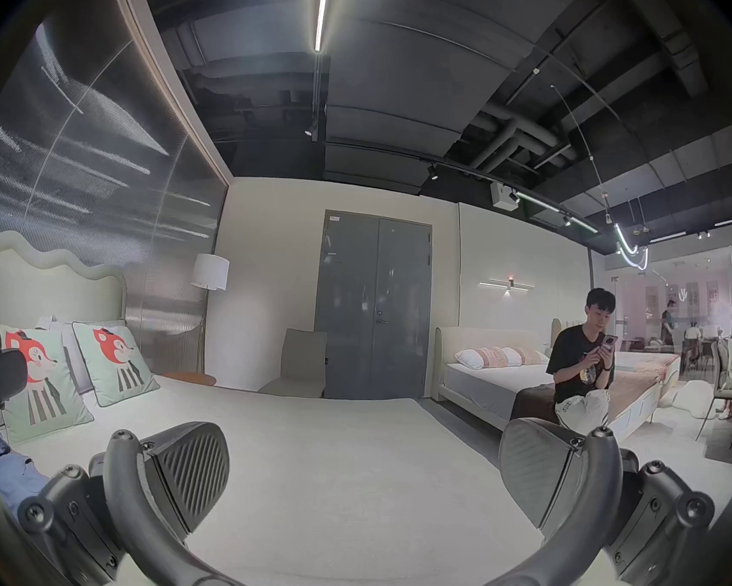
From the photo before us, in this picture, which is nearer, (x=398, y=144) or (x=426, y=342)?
(x=398, y=144)

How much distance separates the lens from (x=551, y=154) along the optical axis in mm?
2508

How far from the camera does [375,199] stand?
10.284 ft

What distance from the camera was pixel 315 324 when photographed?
282.6cm

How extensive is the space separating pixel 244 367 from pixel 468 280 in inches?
123.06

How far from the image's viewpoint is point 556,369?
1151 mm

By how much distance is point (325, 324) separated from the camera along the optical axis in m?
2.847

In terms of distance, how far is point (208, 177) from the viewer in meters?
2.250

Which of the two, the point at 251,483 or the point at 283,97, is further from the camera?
the point at 283,97

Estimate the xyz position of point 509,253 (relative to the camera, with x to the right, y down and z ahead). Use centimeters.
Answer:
(225.6, -63.7, 341.2)

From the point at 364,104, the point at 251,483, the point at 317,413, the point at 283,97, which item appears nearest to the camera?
the point at 251,483

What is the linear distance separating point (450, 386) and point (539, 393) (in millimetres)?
1296

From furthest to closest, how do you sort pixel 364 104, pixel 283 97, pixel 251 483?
pixel 283 97, pixel 364 104, pixel 251 483

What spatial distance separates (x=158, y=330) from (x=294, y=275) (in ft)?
5.357

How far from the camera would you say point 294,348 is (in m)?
1.966

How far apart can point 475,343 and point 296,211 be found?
111.78 inches

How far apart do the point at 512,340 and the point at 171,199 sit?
14.104 ft

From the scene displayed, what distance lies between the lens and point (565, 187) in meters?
2.744

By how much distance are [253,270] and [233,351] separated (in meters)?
1.002

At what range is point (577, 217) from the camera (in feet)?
9.192

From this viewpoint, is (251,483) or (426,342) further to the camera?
(426,342)

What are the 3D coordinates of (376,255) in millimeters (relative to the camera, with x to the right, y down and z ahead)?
(135, -472, 3054)

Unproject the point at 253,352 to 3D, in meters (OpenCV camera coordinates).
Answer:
(-1.317, 0.693, 2.627)
